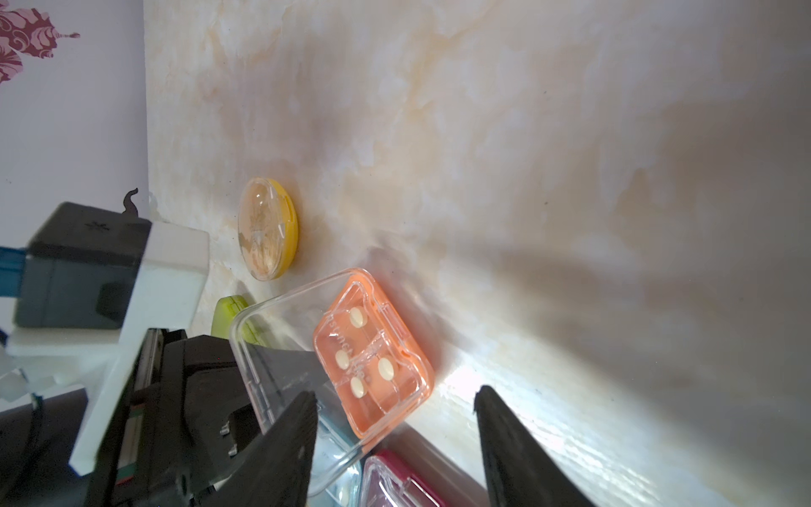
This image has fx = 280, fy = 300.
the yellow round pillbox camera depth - 22 cm
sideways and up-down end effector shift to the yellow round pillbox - left: 10 cm / up: 0 cm
